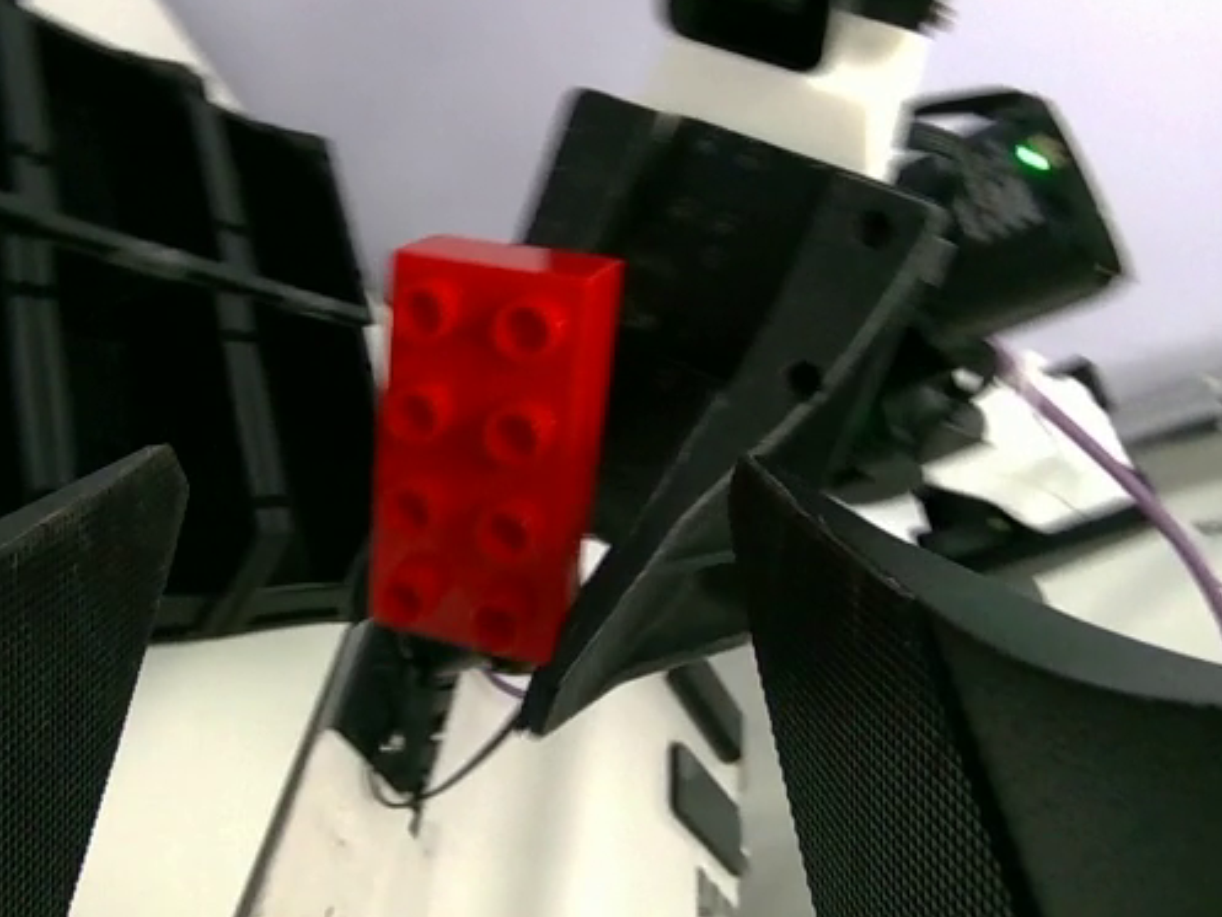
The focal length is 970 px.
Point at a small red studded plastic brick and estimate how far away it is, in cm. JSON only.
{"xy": [505, 328], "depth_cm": 14.3}
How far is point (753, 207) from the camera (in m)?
0.199
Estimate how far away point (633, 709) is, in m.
0.919
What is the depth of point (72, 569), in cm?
11.3
